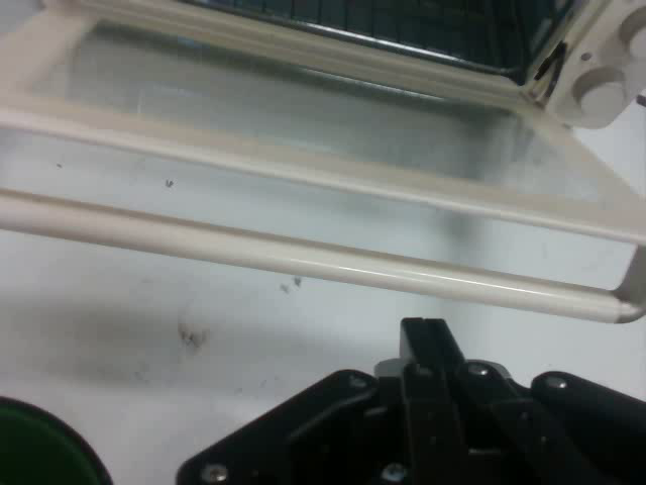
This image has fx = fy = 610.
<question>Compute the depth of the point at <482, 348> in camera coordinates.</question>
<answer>From the lens, the point at <482, 348> is about 45.2 centimeters away.</answer>
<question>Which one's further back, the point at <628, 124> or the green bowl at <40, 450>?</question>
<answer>As for the point at <628, 124> and the green bowl at <40, 450>, the farther away is the point at <628, 124>.</answer>
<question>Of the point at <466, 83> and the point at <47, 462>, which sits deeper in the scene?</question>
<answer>Comparing how far the point at <466, 83> and the point at <47, 462> are from the camera, the farther is the point at <466, 83>.</answer>
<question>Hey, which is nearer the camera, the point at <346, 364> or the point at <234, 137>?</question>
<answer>For the point at <346, 364> versus the point at <234, 137>, closer to the camera is the point at <234, 137>.</answer>
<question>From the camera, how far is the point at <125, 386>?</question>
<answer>The range from the camera to the point at <125, 386> is 37.4 centimeters.</answer>
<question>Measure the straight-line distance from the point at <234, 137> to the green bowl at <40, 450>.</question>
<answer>The point at <234, 137> and the green bowl at <40, 450> sit about 18.0 centimeters from each other.</answer>
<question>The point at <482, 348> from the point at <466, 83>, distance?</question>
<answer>The point at <466, 83> lies at a distance from the point at <482, 348> of about 23.5 centimeters.</answer>
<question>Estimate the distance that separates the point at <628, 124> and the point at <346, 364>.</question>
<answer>Between the point at <628, 124> and the point at <346, 364>, the distance is 42.1 centimeters.</answer>
